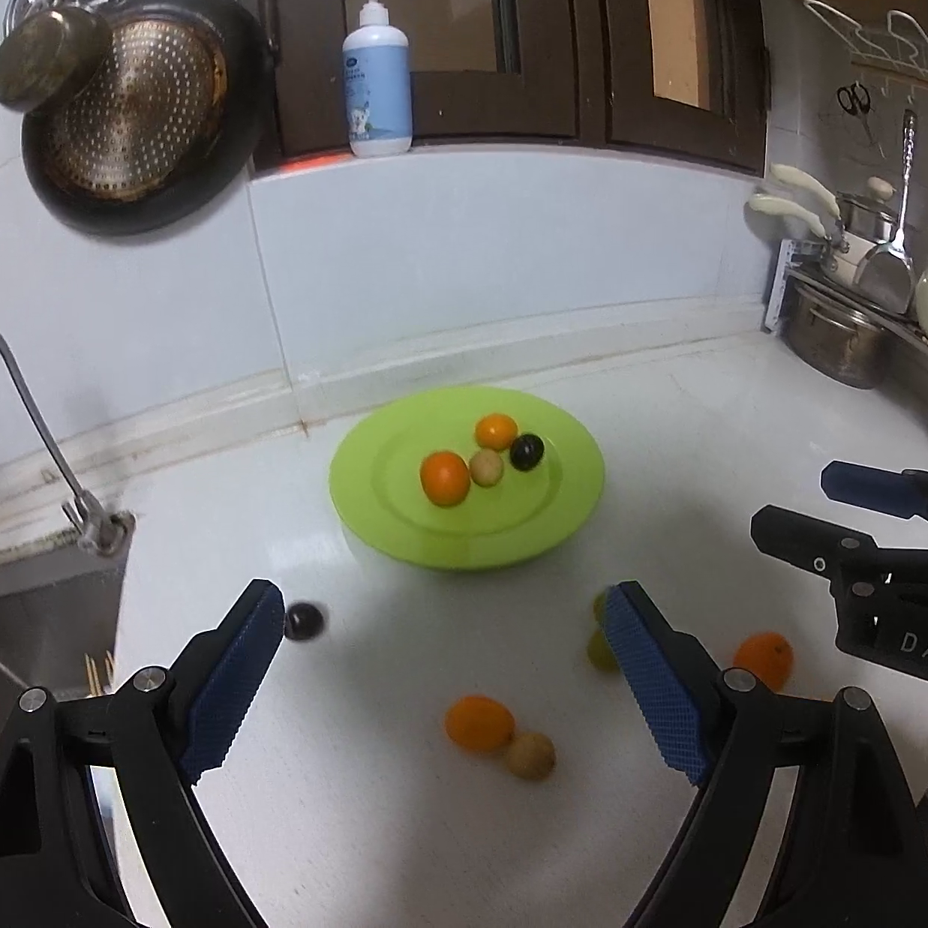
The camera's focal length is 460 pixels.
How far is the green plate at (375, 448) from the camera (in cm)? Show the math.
Actual size ~ 21.8 cm
Opposite edges: (328, 478), (605, 478)
Size in pixels = 605 - 328 = 277 px
Distance = focal length * actual size / size in pixels = 460 * 21.8 / 277 = 36.2 cm
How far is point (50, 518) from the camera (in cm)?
36.5
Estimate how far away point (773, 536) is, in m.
0.134
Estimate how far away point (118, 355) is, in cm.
35.2
